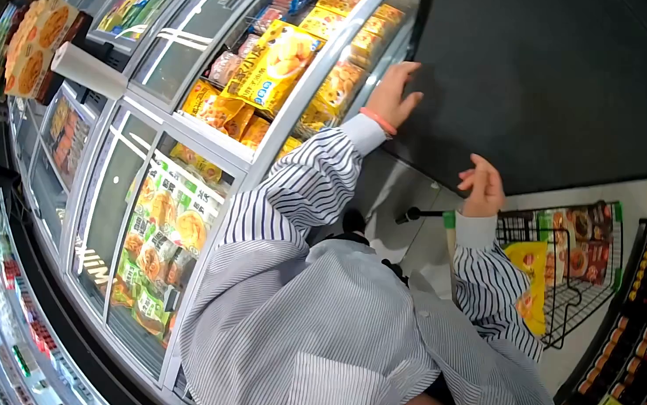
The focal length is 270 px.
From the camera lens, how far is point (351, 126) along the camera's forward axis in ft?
1.311

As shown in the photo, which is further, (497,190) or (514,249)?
(514,249)

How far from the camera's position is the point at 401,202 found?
136.6 centimetres

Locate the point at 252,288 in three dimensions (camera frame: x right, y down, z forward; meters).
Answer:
(-0.067, 0.080, 0.239)

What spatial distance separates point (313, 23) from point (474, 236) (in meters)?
0.952

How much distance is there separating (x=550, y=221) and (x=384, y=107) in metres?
0.976

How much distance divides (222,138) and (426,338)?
23.08 inches

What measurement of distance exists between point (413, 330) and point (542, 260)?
0.568 m

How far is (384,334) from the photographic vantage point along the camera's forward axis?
0.214m

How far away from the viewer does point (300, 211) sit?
41.6 cm

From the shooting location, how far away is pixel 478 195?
13.34 inches

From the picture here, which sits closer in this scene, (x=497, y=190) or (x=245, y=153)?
(x=497, y=190)

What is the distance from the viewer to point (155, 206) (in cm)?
82.4

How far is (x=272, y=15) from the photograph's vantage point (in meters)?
0.967

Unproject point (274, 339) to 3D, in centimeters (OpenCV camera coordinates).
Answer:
(-3.9, 10.3, 18.5)

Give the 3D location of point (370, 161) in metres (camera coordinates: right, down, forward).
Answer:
(0.252, -0.218, 1.424)

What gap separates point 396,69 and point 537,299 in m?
0.682

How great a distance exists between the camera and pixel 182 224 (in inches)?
31.42

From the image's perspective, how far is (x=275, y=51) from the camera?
0.848m

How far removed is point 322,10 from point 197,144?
0.738 meters
